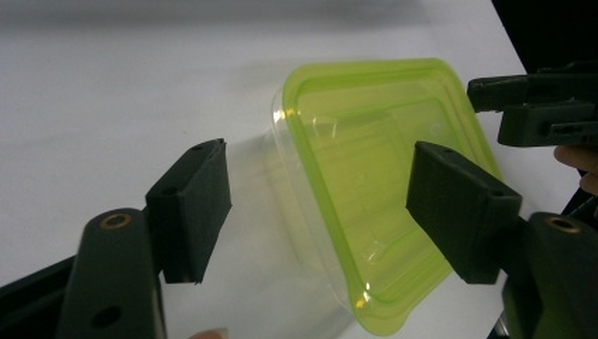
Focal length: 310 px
> Please tell me the depth of the container at (367, 191) as seen from the camera. Report lengths in centimeters. No need to be exact.
20cm
> Depth reading at the spot at pixel (250, 37), in centimeters? No need to be exact.
18cm
> Give the depth of the spot at pixel (460, 30) relative to the camera. Report lengths in centimeters. No need to be exact.
36cm
> In this picture, how far from the camera is the spot at pixel (114, 213), in centimeters? No need to be exact.
7cm
